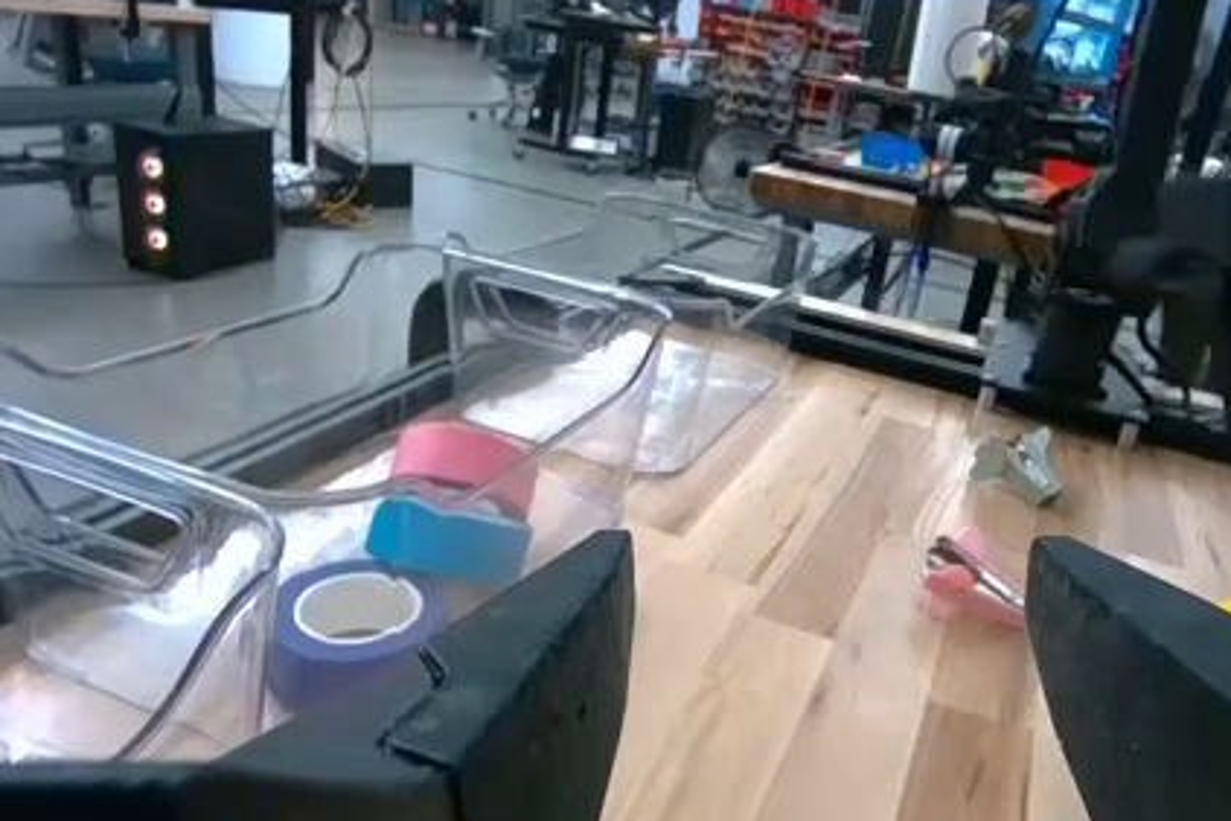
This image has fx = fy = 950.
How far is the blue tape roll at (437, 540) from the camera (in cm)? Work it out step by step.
Physical size: about 6.0 cm
Edge pixels: (372, 529), (524, 551)
Apparent size = sqrt((524 - 372)^2 + (551 - 529)^2) = 154 px
Depth = focal length * physical size / apparent size = 950 * 6.0 / 154 = 37.0 cm
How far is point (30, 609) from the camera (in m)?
0.332
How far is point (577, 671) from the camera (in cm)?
8.2
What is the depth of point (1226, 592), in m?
0.518
